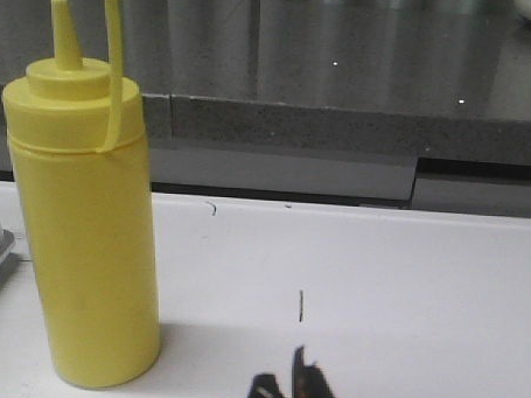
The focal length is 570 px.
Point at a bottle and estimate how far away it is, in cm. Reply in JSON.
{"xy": [74, 113], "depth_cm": 23.8}
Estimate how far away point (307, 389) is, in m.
0.103
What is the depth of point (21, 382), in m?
0.329
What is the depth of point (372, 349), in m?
0.374
